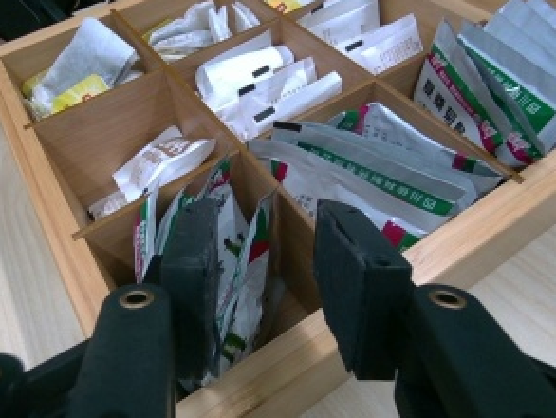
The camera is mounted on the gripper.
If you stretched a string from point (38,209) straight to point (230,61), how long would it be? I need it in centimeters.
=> 12 cm.
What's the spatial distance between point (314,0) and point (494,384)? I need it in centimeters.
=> 22 cm.
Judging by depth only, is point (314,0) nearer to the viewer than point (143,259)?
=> Nope.
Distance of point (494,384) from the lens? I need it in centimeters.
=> 5 cm.
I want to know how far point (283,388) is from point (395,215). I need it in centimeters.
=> 7 cm.
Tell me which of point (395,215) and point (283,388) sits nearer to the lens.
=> Point (283,388).
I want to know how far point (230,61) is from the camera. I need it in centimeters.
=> 21 cm.
